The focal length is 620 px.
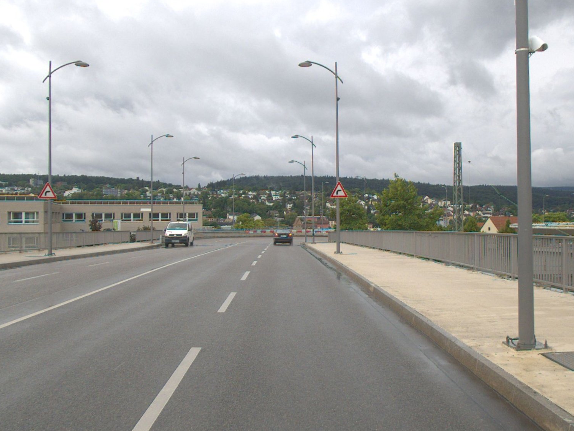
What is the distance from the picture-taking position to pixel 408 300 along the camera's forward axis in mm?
10857

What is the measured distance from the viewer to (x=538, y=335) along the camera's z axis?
7.02 m

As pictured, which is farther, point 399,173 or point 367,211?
point 367,211

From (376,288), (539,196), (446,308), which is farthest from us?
(376,288)

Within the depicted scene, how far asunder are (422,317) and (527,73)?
3756mm

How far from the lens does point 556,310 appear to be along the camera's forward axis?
900cm

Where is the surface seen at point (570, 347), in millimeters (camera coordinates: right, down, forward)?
(3024, 1336, 6528)

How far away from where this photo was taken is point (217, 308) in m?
10.7

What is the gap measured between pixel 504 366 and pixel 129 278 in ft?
40.5

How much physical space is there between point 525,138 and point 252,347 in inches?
151

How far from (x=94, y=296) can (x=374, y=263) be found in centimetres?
1030

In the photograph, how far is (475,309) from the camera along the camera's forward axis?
9.28 meters

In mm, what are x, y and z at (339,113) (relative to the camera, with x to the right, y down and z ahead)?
(2452, -4577, 29127)

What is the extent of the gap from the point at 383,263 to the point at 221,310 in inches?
419

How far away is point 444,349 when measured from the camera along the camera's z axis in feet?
24.8

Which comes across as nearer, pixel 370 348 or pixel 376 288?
pixel 370 348

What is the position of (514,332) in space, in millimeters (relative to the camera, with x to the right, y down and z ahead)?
(2758, 1351, 7451)

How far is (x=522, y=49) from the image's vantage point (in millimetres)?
6434

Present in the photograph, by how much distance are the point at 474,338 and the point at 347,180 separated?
2205 centimetres

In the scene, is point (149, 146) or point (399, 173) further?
point (399, 173)

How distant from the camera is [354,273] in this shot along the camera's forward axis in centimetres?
1739

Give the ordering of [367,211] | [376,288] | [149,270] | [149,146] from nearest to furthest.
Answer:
[376,288], [149,270], [149,146], [367,211]

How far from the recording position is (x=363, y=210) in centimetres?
6316
